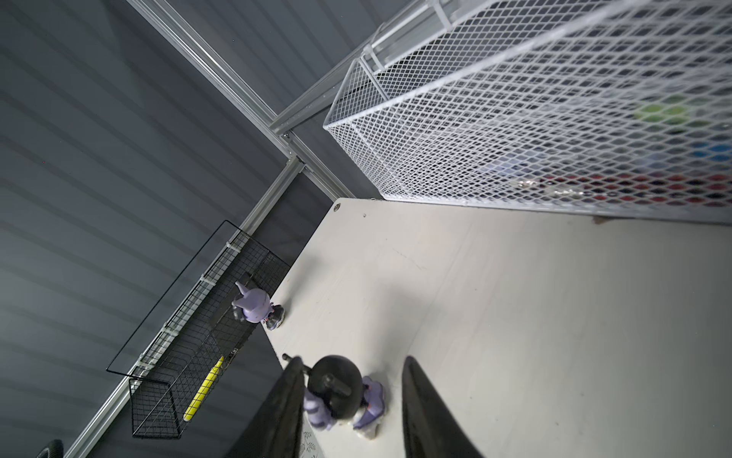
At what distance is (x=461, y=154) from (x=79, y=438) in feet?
2.767

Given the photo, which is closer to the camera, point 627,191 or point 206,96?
point 627,191

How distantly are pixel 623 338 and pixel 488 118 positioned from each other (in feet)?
0.361

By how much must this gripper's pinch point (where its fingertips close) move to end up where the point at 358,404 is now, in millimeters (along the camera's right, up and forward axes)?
(5, -48, 54)

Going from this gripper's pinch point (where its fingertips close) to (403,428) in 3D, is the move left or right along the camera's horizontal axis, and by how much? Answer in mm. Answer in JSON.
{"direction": "right", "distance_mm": 19}

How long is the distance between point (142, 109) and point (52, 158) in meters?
0.170

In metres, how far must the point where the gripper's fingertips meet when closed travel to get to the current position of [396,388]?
0.090

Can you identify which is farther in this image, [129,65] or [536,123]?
[129,65]

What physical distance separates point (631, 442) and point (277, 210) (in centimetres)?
67.3

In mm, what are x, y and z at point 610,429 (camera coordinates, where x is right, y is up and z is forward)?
(98, -73, 98)

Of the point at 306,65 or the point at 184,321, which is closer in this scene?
the point at 306,65

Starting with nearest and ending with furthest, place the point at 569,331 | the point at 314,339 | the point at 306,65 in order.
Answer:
the point at 569,331 < the point at 314,339 < the point at 306,65

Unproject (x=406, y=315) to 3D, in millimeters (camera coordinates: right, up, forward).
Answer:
(40, -64, 191)

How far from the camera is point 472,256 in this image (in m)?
0.180

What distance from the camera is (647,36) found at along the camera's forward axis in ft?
0.265

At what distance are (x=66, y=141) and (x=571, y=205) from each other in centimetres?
74.8

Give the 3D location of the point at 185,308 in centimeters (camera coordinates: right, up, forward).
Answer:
(-37.9, -18.2, 58.1)

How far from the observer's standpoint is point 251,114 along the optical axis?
2.039 feet

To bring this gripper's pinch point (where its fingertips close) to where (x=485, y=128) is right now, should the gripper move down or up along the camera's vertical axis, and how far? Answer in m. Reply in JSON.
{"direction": "up", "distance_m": 0.100}

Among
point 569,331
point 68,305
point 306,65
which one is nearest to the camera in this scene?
point 569,331

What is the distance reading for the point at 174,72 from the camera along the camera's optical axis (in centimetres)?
54.7

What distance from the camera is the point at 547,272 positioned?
0.466 feet

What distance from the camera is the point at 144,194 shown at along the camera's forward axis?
54.2 centimetres

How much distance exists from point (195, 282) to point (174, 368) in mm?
186

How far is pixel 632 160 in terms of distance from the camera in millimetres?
116

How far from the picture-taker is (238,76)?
0.582m

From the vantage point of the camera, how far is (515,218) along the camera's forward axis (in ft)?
0.568
